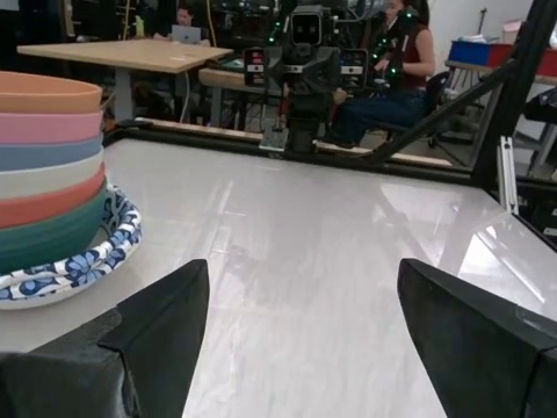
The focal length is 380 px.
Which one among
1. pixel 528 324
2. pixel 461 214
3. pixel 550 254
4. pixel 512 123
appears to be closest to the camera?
pixel 528 324

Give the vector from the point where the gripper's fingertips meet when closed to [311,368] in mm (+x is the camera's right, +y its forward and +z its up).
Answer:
(19, 190, -108)

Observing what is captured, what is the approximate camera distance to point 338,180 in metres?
0.707

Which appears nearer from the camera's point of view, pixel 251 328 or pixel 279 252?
pixel 251 328

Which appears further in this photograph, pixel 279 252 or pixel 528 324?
pixel 279 252

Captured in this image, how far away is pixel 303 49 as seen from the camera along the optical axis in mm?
569

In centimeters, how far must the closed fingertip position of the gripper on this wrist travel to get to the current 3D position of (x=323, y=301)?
28.1

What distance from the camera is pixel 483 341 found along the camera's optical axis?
0.232 ft

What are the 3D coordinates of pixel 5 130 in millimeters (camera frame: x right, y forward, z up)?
(-179, 239, 51)

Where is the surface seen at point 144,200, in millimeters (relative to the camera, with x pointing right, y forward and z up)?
(-189, 524, 12)

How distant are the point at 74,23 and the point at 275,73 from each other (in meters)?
3.702

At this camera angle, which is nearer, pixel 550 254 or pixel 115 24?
pixel 550 254

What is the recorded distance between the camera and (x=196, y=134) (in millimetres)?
825

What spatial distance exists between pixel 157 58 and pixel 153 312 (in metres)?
2.331

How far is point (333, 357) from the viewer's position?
31.3 cm

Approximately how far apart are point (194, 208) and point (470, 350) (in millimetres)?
476

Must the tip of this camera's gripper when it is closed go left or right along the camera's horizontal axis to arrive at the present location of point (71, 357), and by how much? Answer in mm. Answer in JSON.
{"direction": "left", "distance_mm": 39}

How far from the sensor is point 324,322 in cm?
35.0

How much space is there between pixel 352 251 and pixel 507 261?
0.220 m

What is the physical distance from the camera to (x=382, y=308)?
382mm

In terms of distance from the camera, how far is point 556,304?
0.433 metres

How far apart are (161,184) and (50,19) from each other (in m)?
3.881

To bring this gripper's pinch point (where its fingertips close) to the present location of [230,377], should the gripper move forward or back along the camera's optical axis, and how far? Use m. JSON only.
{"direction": "forward", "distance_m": 0.171}

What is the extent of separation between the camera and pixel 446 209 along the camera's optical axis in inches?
25.58

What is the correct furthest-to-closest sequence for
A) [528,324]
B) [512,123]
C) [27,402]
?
1. [512,123]
2. [528,324]
3. [27,402]

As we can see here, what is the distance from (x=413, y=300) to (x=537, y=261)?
537 millimetres

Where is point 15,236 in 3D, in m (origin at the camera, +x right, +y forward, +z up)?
(-0.189, 0.263, -0.020)
